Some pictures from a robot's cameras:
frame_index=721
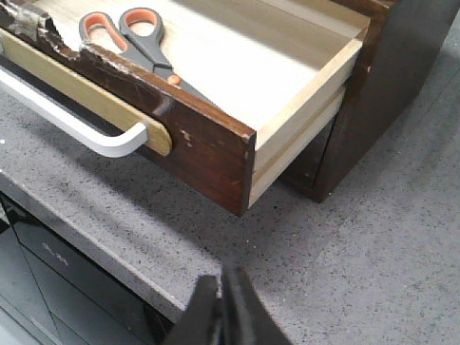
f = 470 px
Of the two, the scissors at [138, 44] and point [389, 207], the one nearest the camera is the scissors at [138, 44].
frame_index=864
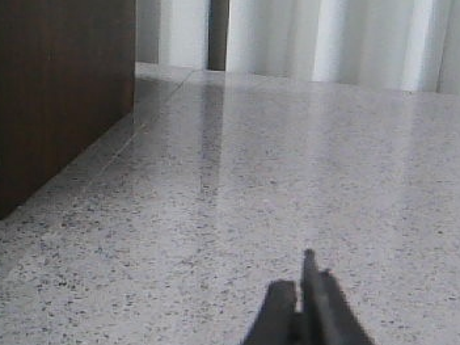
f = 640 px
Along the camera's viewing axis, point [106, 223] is 0.393 m out.
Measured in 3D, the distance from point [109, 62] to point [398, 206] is 0.258 m.
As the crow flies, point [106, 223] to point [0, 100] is 0.091 m.
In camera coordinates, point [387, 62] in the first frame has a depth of 0.382 m.
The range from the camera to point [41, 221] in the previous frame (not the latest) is 0.514 m.
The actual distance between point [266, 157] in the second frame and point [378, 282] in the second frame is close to 0.197 m.
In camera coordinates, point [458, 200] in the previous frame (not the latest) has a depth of 0.490 m.
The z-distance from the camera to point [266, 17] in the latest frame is 0.776 m.
